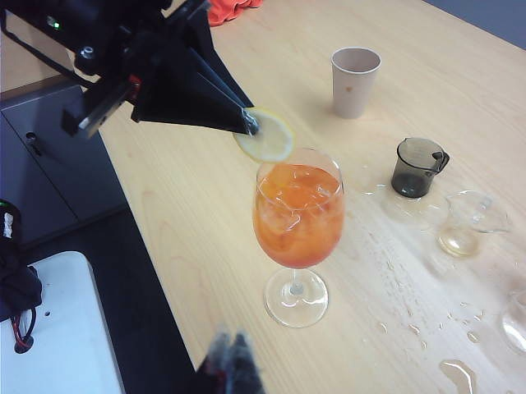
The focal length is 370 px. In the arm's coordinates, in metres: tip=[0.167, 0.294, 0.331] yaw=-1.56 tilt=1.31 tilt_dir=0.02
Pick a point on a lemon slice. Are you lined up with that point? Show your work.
Lemon slice: at (271, 145)
Where the gripper would land, going straight down: below the image
Error right in the image ≈ 0.006 m
Error up in the image ≈ 0.173 m
Image right, in the arm's axes = (cos(yaw), sin(yaw)) = (cos(-1.56), sin(-1.56)) = (0.011, -1.000)
Image up, in the arm's axes = (-sin(yaw), cos(yaw)) = (1.000, 0.011)
Move = error right × image right + error up × image up = 0.006 × (0.011, -1.000) + 0.173 × (1.000, 0.011) = (0.173, -0.004) m
Target = tip + move = (0.167, 0.294) + (0.173, -0.004) = (0.340, 0.290) m
Length of the move = √(0.173² + (-0.004)²) = 0.173 m
Lined up (within 0.02 m)? 0.173 ≥ 0.02, so no
